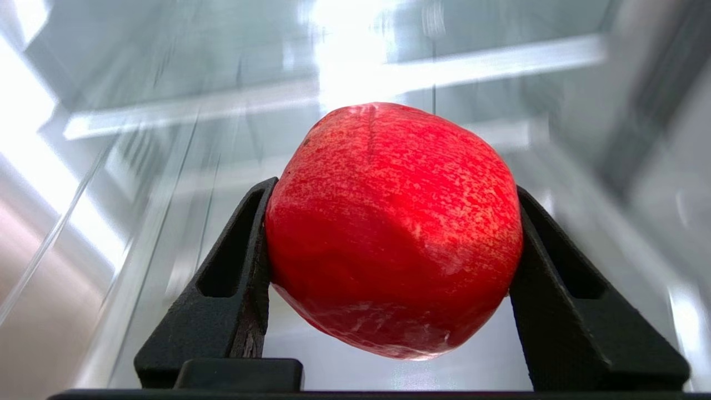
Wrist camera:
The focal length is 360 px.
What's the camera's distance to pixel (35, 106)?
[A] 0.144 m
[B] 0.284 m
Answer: [B] 0.284 m
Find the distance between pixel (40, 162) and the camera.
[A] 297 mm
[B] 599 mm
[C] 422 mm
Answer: [A] 297 mm
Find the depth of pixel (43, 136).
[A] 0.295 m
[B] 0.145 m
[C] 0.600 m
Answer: [A] 0.295 m
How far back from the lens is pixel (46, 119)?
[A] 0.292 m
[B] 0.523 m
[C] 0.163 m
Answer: [A] 0.292 m
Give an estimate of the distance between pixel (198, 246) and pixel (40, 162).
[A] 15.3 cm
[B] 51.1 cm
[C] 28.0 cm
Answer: [A] 15.3 cm
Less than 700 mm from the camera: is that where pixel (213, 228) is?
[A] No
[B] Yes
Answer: [B] Yes
